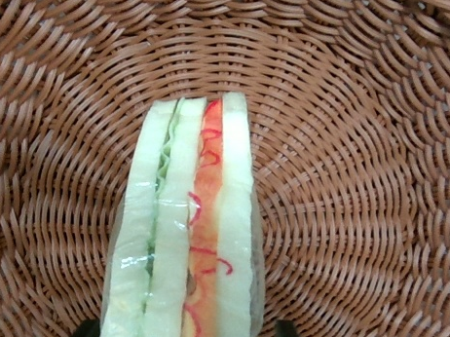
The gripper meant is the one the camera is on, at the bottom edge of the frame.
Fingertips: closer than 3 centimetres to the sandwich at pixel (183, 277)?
no
